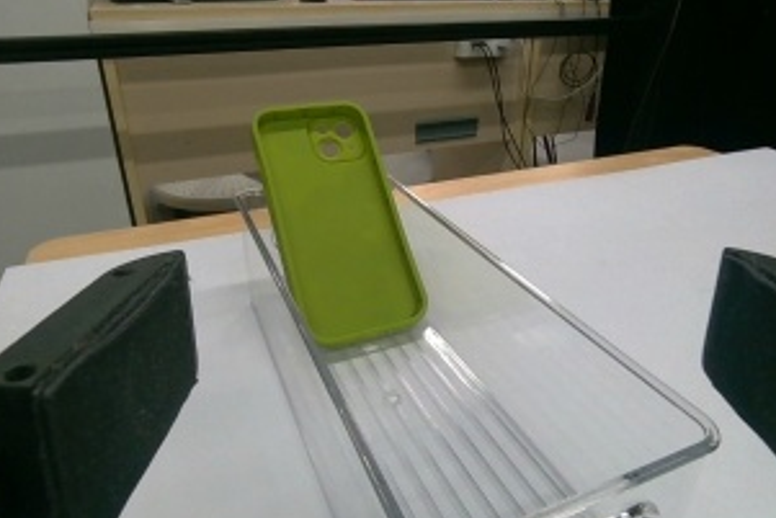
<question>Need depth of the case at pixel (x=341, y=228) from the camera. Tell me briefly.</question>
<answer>The case at pixel (x=341, y=228) sits about 13.3 inches away.</answer>
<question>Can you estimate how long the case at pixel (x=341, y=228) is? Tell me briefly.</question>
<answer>6.1 inches or so.</answer>
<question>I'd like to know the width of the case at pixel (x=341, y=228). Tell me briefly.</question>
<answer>That'd be about 3.0 inches.</answer>
